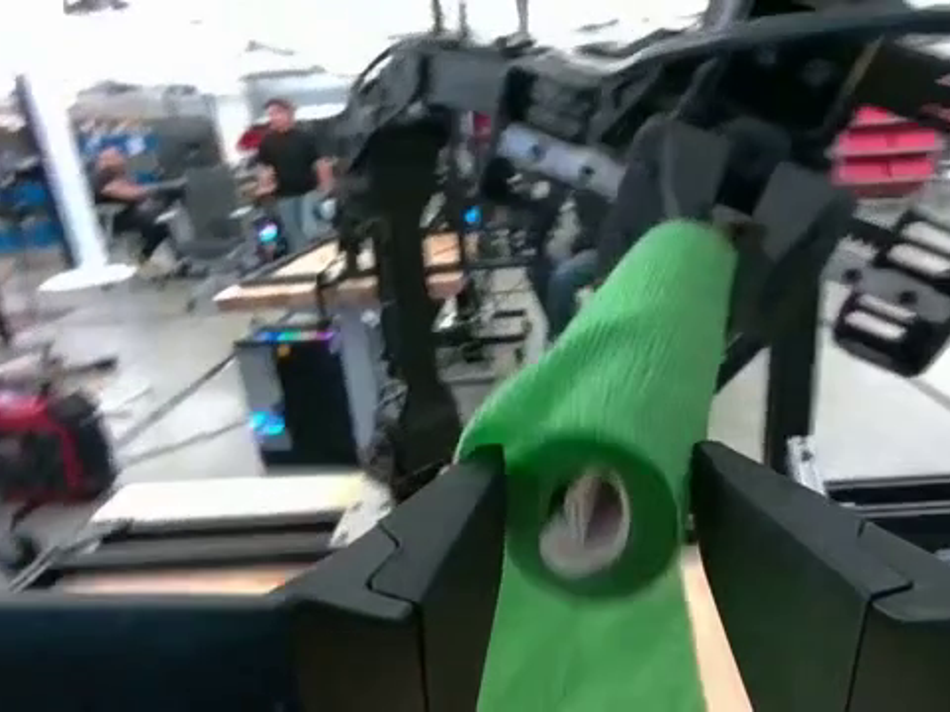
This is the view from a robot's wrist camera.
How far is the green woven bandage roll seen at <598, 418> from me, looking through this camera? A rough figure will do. 0.10 m.
